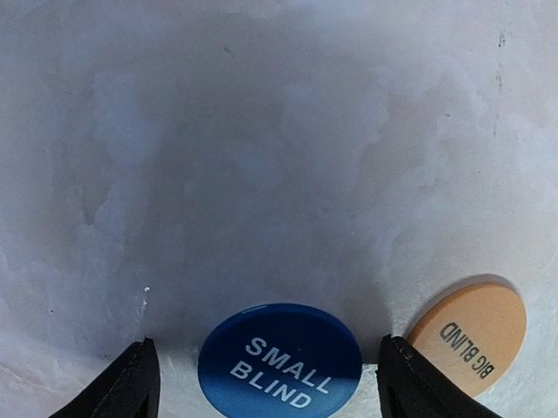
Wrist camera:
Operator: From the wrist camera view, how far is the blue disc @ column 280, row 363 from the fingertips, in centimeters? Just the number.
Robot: 0.5
